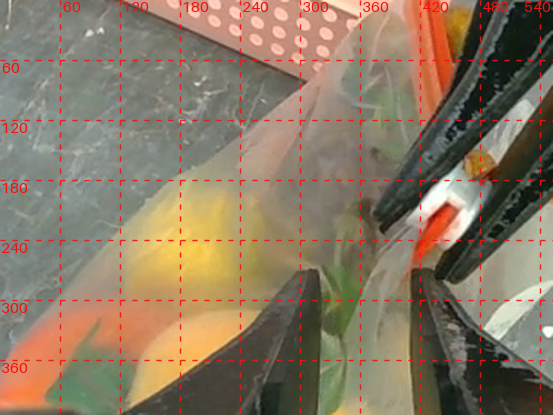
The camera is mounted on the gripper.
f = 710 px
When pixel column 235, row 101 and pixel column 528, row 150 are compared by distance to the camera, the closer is pixel column 528, row 150.
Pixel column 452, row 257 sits 5 inches from the camera.
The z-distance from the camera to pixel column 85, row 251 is 15 inches.
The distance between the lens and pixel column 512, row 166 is 4 inches.
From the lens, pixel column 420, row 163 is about 5 inches away.
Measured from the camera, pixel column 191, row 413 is 3 inches away.
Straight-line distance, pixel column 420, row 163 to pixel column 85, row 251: 12 inches.
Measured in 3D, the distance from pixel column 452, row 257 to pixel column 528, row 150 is 1 inch.
